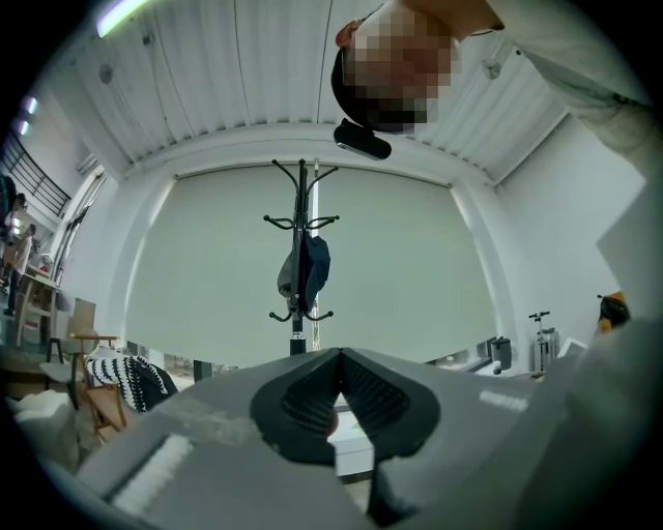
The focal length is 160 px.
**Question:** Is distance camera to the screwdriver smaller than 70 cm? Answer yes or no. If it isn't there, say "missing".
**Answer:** missing

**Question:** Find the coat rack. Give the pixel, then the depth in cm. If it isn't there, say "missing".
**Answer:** (301, 248), 52 cm

